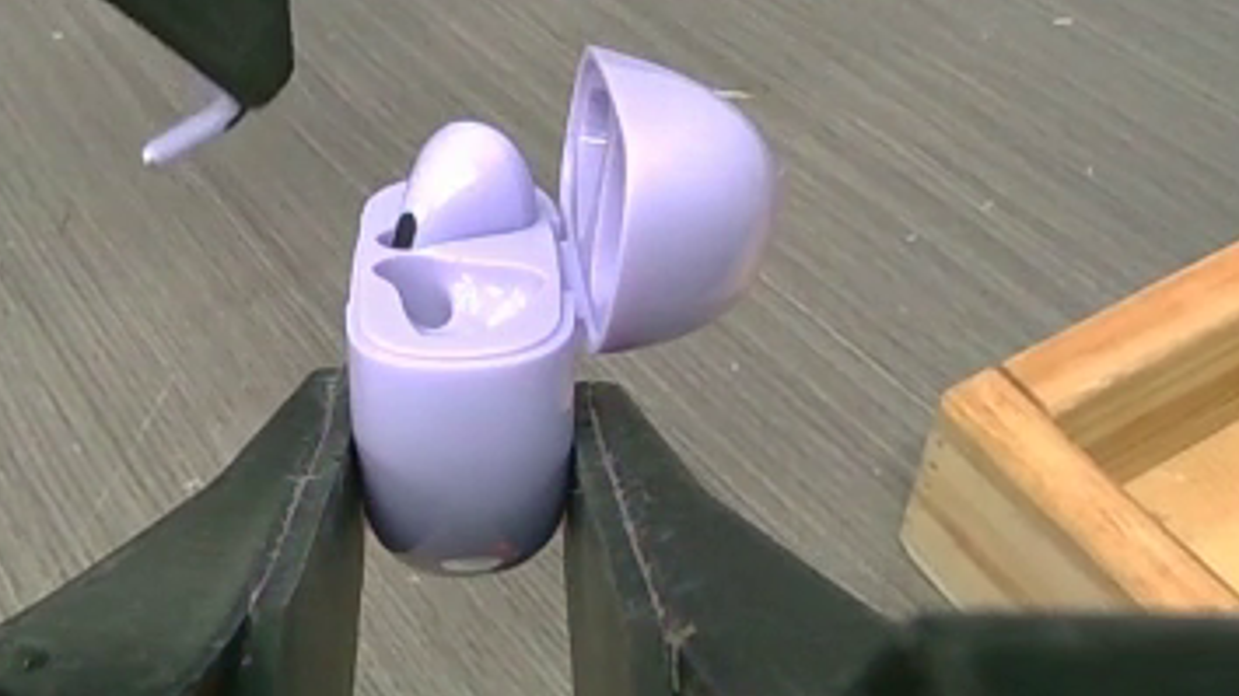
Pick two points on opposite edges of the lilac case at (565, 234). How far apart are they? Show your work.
True span ≈ 4.5 cm
Opposite edges: (366, 486), (688, 81)
Apparent span = √((688 - 366)² + (486 - 81)²) = 517 px
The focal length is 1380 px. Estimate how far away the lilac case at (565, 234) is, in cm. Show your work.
Distance = focal length × true span / apparent span = 1380 × 4.5 / 517 = 12.0 cm
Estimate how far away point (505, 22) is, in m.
0.460
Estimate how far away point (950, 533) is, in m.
0.285
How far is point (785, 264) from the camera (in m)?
0.372
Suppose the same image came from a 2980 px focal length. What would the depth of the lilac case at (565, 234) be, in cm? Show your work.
Distance = focal length × true span / apparent span = 2980 × 4.5 / 517 = 25.9 cm
